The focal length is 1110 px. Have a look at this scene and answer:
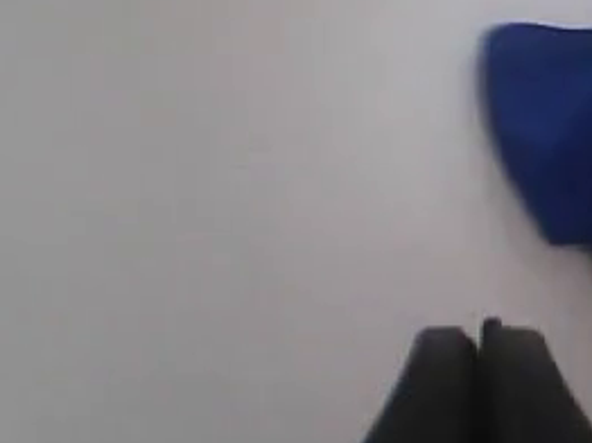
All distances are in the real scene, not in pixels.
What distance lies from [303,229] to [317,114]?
0.056 metres

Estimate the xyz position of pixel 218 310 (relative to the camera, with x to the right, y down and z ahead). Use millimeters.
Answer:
(-25, 29, 379)

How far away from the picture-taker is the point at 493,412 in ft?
0.317

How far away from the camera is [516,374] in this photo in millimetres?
104

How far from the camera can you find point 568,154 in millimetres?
417

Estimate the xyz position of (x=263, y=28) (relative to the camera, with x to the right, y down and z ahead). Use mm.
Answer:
(-14, -79, 459)

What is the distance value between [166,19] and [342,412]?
179mm

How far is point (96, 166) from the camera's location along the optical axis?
40.5 cm

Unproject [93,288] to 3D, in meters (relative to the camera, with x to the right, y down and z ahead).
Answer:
(-0.064, 0.021, 0.377)

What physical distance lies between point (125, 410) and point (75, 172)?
0.091 meters

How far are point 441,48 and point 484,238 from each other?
9.9cm

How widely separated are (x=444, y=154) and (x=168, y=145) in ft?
0.348

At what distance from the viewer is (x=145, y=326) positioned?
0.372 m

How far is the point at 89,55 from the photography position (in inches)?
17.09

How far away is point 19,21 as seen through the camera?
1.433 ft

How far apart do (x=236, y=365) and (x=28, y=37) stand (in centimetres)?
15.5

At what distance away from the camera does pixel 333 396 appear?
1.208ft

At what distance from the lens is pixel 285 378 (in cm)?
36.9
